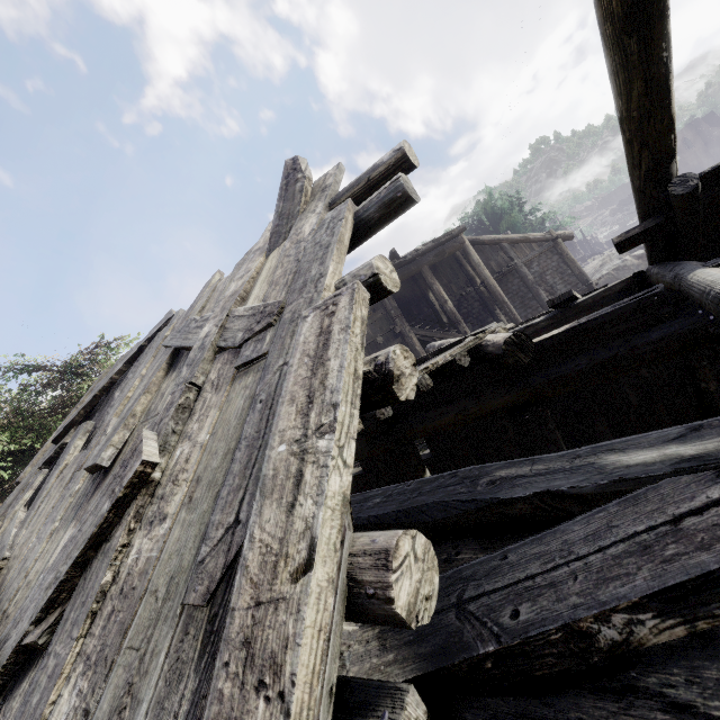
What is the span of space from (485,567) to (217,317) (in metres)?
2.70

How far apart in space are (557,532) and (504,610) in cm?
32

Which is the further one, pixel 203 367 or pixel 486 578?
pixel 203 367

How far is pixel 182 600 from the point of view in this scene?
138cm

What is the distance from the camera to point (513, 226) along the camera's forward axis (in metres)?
36.0

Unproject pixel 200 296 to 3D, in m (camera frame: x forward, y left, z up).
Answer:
(4.80, 2.12, 0.85)

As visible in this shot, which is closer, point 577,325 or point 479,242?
point 577,325

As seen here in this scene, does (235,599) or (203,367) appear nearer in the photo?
(235,599)

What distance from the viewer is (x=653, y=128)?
12.5 ft

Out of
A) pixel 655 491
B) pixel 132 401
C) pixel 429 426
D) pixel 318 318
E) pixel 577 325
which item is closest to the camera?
pixel 655 491

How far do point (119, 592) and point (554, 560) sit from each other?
194 centimetres

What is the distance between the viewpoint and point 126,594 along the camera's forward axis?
5.56ft

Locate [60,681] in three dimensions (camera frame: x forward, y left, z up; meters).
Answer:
(1.62, 1.35, -1.45)

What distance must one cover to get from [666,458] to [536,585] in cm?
75

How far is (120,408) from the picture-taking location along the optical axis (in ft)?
13.5

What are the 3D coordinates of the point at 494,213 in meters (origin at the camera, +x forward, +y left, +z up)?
(37.91, -14.16, 15.46)

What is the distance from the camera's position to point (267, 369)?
78.7 inches

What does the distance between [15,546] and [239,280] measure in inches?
141

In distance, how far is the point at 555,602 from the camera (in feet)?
3.16

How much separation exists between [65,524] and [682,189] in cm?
720

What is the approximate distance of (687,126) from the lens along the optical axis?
70.1 meters

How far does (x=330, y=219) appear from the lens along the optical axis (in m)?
2.69

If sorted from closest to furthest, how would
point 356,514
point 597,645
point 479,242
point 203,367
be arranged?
point 597,645 → point 356,514 → point 203,367 → point 479,242
